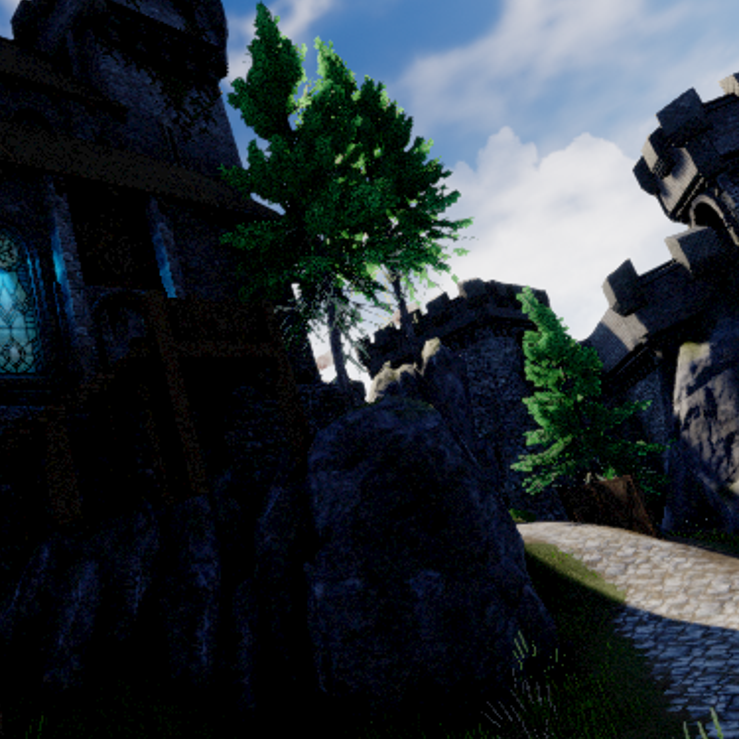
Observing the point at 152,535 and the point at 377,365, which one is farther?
the point at 377,365

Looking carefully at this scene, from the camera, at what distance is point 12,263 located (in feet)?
43.6

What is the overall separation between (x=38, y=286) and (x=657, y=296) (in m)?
26.3

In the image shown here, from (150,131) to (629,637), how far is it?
21.8 metres

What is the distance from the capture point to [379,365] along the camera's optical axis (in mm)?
49979

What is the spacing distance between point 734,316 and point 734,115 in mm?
9263

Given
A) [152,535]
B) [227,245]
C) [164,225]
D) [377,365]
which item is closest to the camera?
[152,535]

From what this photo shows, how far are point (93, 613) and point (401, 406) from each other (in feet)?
24.1

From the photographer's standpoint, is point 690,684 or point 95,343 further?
point 95,343

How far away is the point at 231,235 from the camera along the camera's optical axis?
1615 cm

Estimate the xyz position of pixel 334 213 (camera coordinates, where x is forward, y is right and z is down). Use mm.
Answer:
(15682, -970, -3893)

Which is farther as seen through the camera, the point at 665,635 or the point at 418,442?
the point at 665,635

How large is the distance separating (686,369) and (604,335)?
1037cm

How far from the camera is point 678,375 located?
28184mm

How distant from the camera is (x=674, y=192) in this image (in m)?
33.2

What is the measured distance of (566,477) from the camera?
4201 cm

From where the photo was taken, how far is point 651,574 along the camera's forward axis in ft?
61.6

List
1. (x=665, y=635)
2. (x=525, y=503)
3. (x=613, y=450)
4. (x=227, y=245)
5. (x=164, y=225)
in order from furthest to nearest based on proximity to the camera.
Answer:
1. (x=525, y=503)
2. (x=613, y=450)
3. (x=227, y=245)
4. (x=164, y=225)
5. (x=665, y=635)

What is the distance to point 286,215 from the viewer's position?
18295 millimetres

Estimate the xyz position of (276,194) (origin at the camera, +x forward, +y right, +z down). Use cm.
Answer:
(1680, -258, -477)

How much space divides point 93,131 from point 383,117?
10.2 meters

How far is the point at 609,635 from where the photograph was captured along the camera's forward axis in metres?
15.8

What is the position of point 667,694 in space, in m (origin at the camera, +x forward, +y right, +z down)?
(11.38, 4.71, 5.29)
